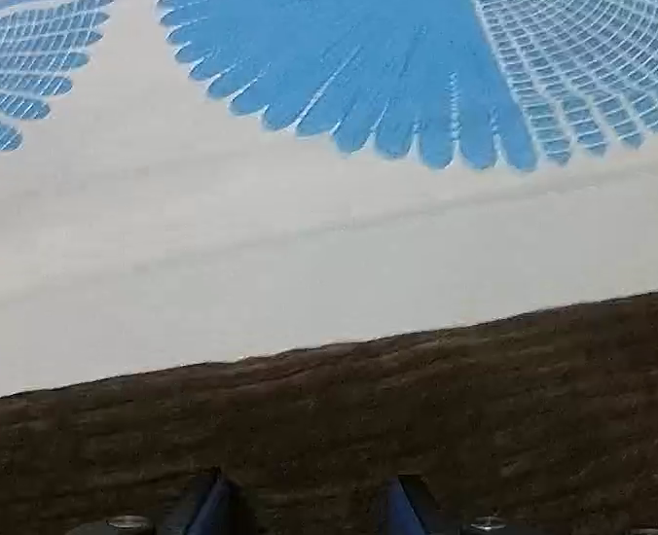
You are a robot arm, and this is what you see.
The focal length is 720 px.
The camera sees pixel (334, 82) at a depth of 10.8 inches.
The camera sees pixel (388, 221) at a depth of 9.1 inches.
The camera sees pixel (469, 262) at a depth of 8.7 inches.
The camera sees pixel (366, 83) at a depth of 10.8 inches.
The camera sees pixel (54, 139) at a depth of 10.4 inches.
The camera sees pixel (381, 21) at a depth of 11.7 inches.
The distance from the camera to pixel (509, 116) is 10.2 inches.
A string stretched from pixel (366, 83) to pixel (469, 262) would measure 3.6 inches.
